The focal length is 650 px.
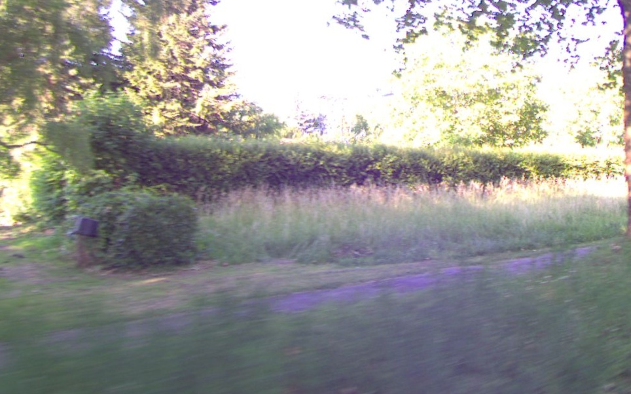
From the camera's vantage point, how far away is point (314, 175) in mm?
23978

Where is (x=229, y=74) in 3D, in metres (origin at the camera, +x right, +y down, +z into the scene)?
(-5.19, -7.17, 39.50)

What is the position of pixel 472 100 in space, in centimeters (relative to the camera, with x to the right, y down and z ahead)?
(822, -481, 3309)

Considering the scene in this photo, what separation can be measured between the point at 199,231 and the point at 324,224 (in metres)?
3.24

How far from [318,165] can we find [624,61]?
1415 cm

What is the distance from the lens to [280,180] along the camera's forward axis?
2321 cm

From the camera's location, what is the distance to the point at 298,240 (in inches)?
654

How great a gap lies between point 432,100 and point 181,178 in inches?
685

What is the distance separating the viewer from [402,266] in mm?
14666

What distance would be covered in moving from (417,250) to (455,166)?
12.7 meters

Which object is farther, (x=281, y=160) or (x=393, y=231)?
(x=281, y=160)

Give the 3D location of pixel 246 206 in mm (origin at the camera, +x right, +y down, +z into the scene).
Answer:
(-1805, 237, 17430)

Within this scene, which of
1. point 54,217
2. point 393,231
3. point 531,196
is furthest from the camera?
point 531,196

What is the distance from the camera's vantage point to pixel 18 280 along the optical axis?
13471 millimetres

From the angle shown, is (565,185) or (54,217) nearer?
(54,217)

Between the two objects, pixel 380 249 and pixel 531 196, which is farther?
pixel 531 196

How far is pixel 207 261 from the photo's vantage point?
15.3 metres

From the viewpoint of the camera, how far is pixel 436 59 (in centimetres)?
3432

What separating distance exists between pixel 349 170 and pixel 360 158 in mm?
695

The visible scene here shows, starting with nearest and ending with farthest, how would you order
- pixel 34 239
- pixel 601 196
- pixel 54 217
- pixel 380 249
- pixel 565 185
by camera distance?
1. pixel 380 249
2. pixel 34 239
3. pixel 54 217
4. pixel 601 196
5. pixel 565 185

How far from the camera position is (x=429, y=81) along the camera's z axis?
108 ft

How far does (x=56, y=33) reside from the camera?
518 inches

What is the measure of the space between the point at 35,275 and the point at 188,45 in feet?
89.7
